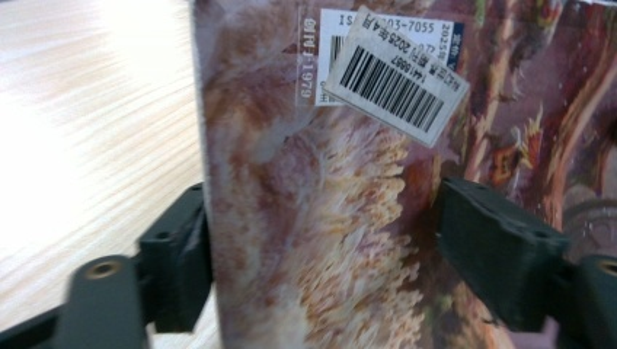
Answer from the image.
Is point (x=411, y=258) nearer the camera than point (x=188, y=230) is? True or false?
false

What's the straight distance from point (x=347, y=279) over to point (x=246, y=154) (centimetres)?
4.3 cm

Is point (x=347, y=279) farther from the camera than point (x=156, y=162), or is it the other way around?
point (x=156, y=162)

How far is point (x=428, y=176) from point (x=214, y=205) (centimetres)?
5.7 cm

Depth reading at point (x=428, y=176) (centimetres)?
8.7 cm

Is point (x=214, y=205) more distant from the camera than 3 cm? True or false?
true

